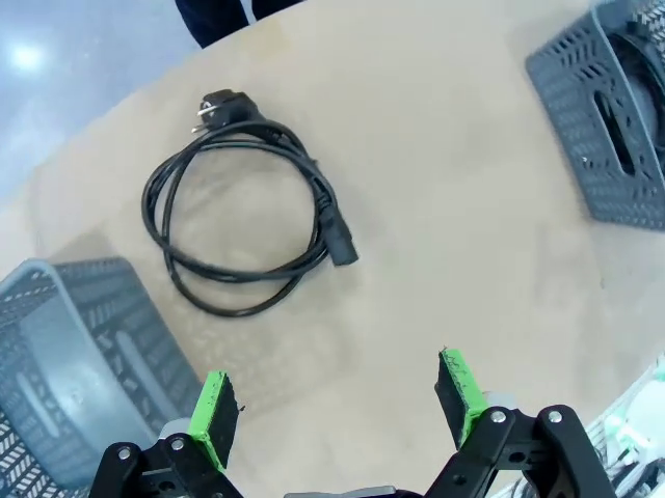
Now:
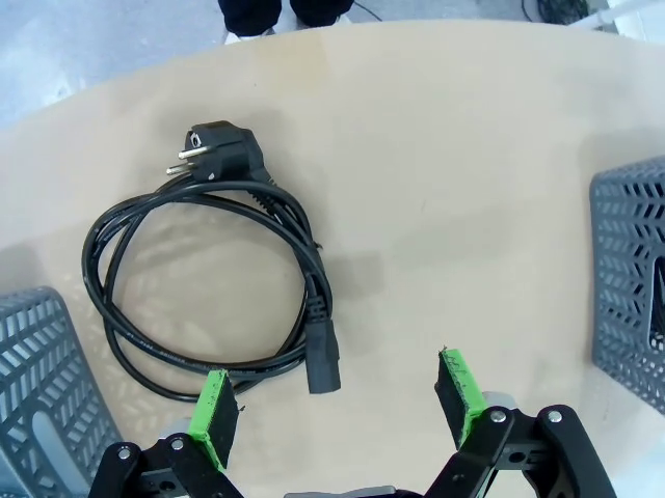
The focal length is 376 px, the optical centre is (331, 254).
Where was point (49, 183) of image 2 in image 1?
[103, 176]
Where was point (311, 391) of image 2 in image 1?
[335, 263]
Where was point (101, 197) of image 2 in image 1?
[147, 173]
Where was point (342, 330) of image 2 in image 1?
[353, 222]
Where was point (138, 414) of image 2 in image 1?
[206, 345]
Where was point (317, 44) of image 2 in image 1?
[273, 26]
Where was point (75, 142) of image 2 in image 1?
[118, 141]
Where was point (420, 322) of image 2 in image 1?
[414, 202]
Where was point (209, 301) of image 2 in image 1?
[245, 225]
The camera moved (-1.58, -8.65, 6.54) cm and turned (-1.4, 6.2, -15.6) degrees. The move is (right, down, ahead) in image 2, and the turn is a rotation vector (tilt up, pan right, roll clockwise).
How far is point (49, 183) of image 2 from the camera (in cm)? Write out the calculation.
Match in image 1: (103, 176)
Lens distortion: too large to triangulate
Estimated depth ≈ 20.5 cm
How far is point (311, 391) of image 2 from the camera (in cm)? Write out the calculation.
Match in image 1: (335, 263)
Lens distortion: too large to triangulate
Estimated depth ≈ 21.8 cm
